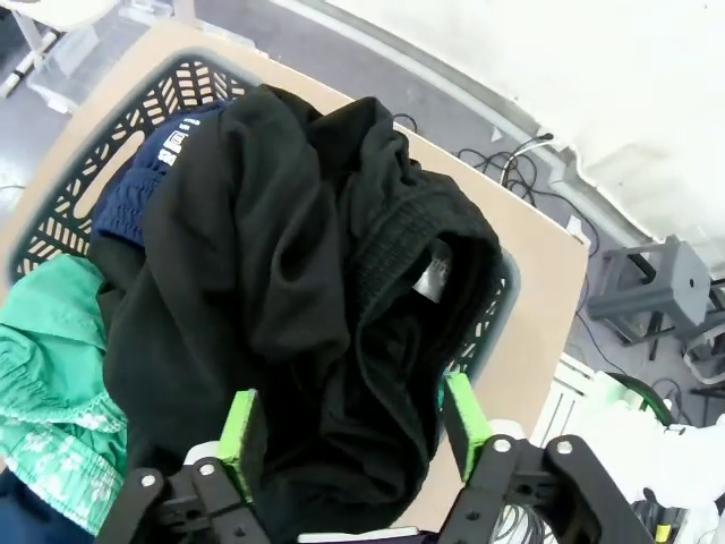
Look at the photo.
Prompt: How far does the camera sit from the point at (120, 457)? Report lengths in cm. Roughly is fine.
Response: 19 centimeters.

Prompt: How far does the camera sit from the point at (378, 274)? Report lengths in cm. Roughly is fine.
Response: 17 centimeters.

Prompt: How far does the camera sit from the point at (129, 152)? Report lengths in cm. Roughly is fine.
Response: 27 centimeters.

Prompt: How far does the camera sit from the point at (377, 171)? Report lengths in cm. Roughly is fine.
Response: 19 centimeters.

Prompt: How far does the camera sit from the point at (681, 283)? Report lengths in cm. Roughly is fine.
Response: 111 centimeters.

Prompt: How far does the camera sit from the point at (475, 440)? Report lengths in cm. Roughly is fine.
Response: 10 centimeters.

